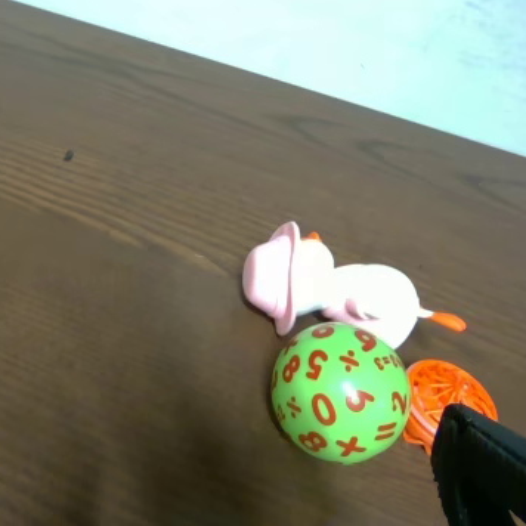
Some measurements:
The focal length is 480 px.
(1) If the arm is centered on the pink hat and needs to be centered on the white-and-pink toy, does it move right or left in the camera view?
1) right
2) left
Solution: 1
(2) Turn this picture upside down. Is the white-and-pink toy then on the right or left of the pink hat?
1) right
2) left
Solution: 2
